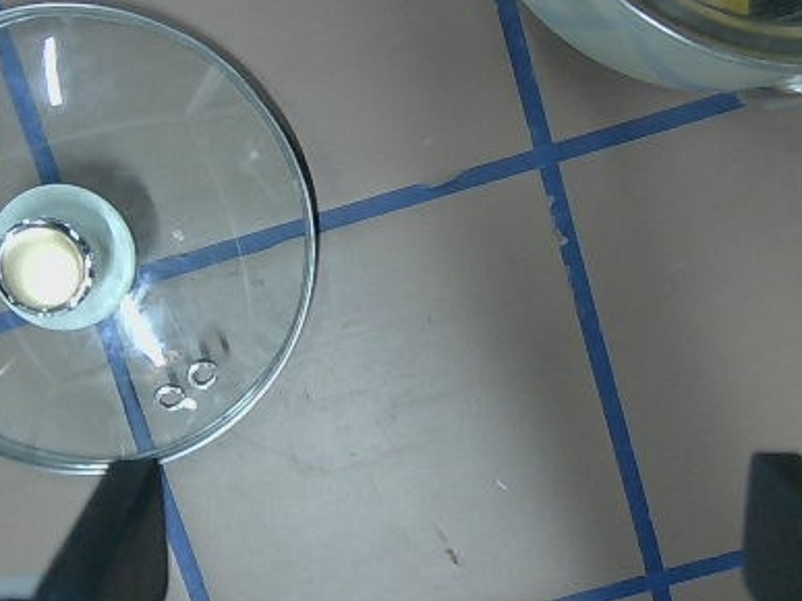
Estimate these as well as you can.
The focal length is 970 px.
I need to line up with the lid at (x=79, y=216). How far sideways (cm)? No need to be exact. 16 cm left
Quick check: fingertips to the lid at (x=79, y=216), along the approach axis, how far (cm)? No need to be exact. Approximately 29 cm
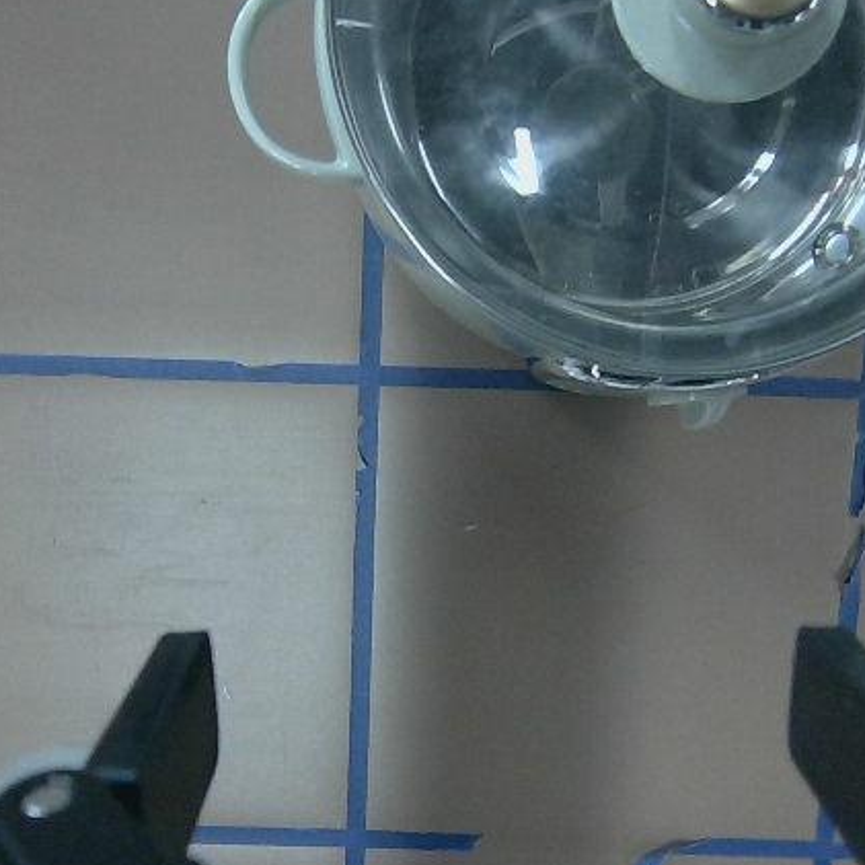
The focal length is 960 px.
I need to line up with the lid at (x=724, y=85). How far sideways (cm)? No need to be exact. 7 cm right
Quick check: fingertips to the lid at (x=724, y=85), along the approach axis, how far (cm)? No need to be exact. Approximately 14 cm
